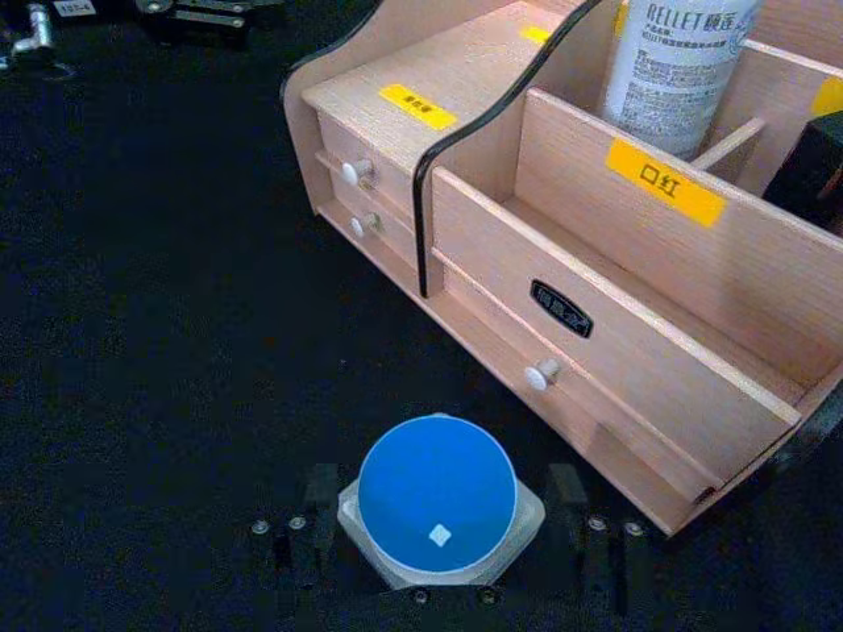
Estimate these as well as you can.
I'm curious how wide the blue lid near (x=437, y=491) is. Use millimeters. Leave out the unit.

52

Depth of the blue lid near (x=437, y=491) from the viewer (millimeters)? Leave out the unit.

172

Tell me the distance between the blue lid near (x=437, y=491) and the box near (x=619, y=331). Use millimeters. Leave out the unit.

83

